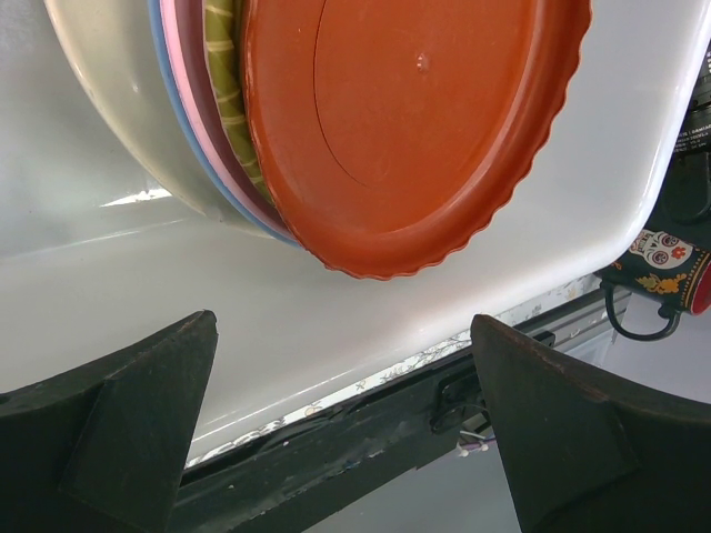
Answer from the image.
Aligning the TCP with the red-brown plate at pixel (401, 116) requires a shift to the right.
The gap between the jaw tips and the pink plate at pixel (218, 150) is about 69 mm.
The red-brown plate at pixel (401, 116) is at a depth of 176 mm.
